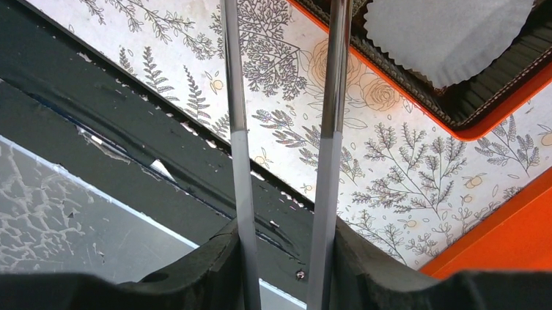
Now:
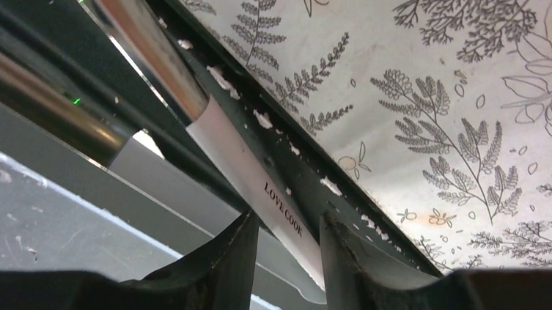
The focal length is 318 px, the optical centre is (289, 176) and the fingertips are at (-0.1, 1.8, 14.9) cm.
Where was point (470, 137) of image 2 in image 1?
[311, 134]
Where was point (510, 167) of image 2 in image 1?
[341, 147]
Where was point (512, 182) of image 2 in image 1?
[348, 155]
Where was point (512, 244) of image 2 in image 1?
[377, 197]
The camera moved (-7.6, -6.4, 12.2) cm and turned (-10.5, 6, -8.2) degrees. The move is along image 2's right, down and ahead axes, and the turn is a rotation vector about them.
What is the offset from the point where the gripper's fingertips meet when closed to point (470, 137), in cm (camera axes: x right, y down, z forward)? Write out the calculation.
Same point in image 1: (311, 134)
Lens distortion: small
Corrected for the turn = (311, 134) rotated by (10.5, -6, 8.2) degrees = (288, 74)
Parallax in x = 288 - 470 = -182 px
Pixels from centre = 288 - 289 = -1 px
Depth = (focal length * move right - pixels from centre * move ahead) / parallax = (318 * (-7.6) - (-1) * 12.2) / (-182) = (-2416.8 - (-12.2)) / (-182) = -2404.6 / (-182) = 13.2 cm
Right of the camera = (x - centre x) * depth / focal length = (470 - 289) * 13.2 / 318 = 7.5 cm
Down from the camera = (y - centre y) * depth / focal length = (137 - 176) * 13.2 / 318 = -1.6 cm
From the fingertips = (right, down, depth) - fingertips = (7.5, -1.6, 13.2) - (-0.1, 1.8, 14.9) = (7.6, -3.4, -1.7) cm
Between the fingers? no
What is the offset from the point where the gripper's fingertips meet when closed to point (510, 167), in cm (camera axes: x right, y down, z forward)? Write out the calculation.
Same point in image 1: (341, 147)
Lens distortion: small
Corrected for the turn = (341, 147) rotated by (10.5, -6, 8.2) degrees = (316, 93)
Parallax in x = 316 - 510 = -194 px
Pixels from centre = 316 - 289 = 27 px
Depth = (focal length * move right - pixels from centre * move ahead) / parallax = (318 * (-7.6) - 27 * 12.2) / (-194) = (-2416.8 - 329.4) / (-194) = -2746.2 / (-194) = 14.2 cm
Right of the camera = (x - centre x) * depth / focal length = (510 - 289) * 14.2 / 318 = 9.9 cm
Down from the camera = (y - centre y) * depth / focal length = (167 - 176) * 14.2 / 318 = -0.4 cm
From the fingertips = (right, down, depth) - fingertips = (9.9, -0.4, 14.2) - (-0.1, 1.8, 14.9) = (10.0, -2.2, -0.7) cm
Between the fingers? no
